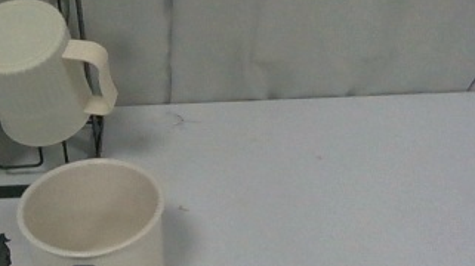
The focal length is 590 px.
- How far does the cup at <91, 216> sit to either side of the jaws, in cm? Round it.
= 7 left
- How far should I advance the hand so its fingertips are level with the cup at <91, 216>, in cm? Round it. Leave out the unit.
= 27
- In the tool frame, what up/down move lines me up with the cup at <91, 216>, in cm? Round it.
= 22 down
